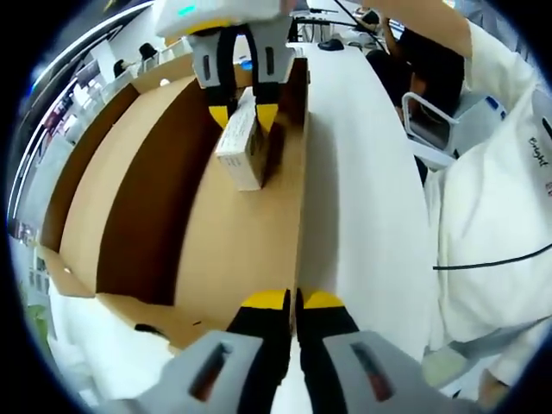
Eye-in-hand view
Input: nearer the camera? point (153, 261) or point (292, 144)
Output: Point (153, 261) is closer to the camera.
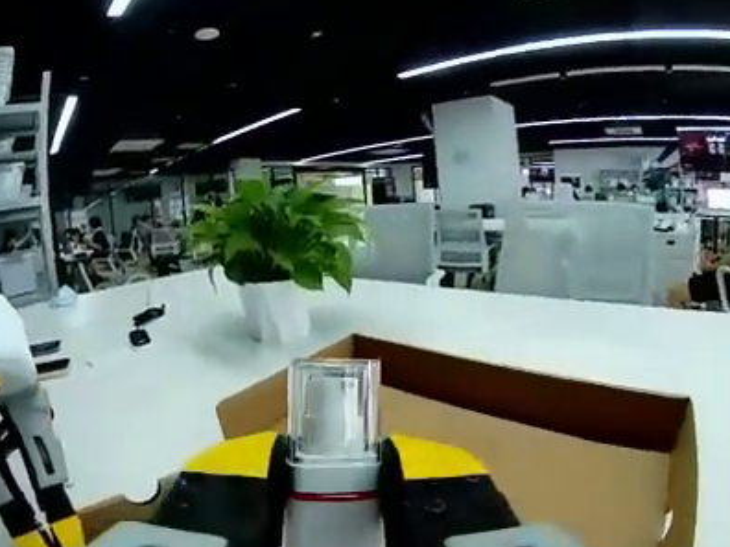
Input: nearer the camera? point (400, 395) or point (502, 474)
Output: Point (502, 474) is closer to the camera.
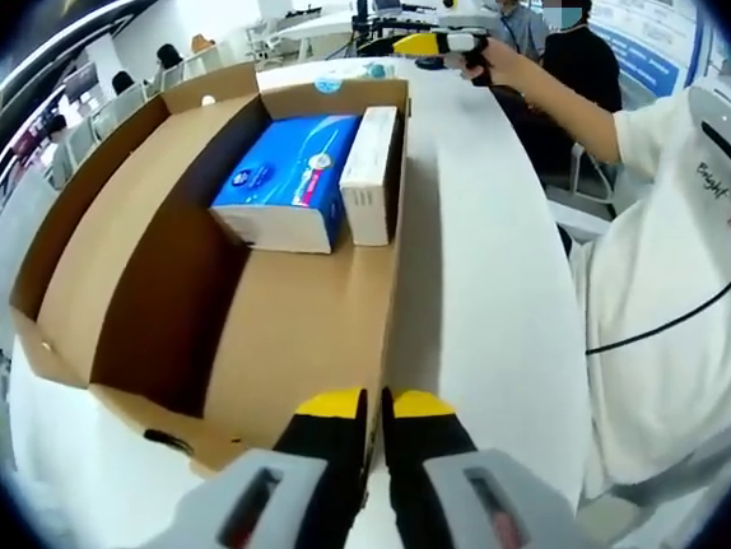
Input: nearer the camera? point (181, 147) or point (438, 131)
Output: Point (181, 147) is closer to the camera.
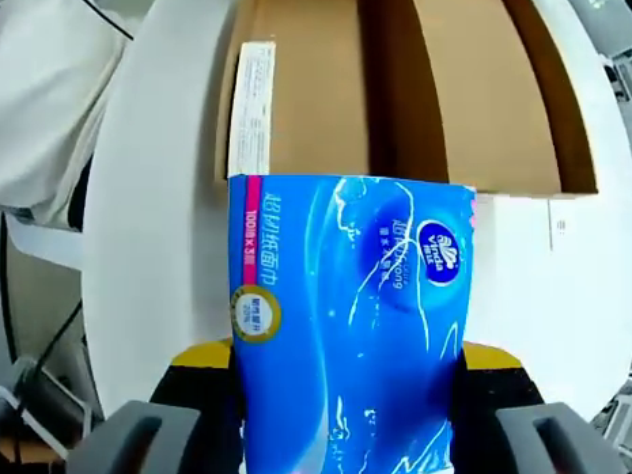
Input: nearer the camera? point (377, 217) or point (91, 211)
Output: Point (377, 217) is closer to the camera.
